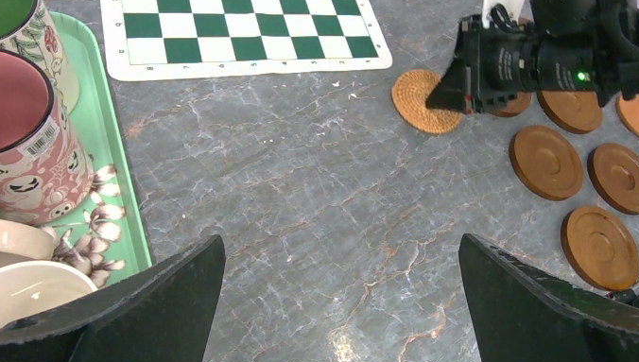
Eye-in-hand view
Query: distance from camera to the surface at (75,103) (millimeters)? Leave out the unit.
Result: 409
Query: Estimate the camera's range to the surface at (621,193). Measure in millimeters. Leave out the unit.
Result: 531
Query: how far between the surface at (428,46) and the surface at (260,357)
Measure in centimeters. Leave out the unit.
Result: 45.8
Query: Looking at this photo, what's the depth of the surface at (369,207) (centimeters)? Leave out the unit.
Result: 44.0
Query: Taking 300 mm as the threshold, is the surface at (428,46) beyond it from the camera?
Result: Yes.
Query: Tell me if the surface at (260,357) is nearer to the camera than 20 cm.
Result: No.
